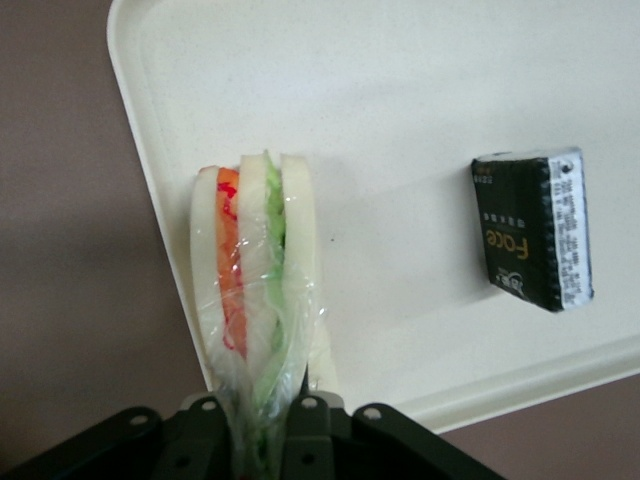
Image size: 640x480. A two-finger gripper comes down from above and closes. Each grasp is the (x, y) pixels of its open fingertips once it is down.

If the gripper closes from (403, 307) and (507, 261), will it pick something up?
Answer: No

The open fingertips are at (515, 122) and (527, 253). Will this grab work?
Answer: No

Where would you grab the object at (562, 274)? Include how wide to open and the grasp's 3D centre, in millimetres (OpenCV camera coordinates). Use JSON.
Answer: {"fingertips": [[495, 145], [525, 308]], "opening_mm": 88, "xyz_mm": [97, -7, 198]}

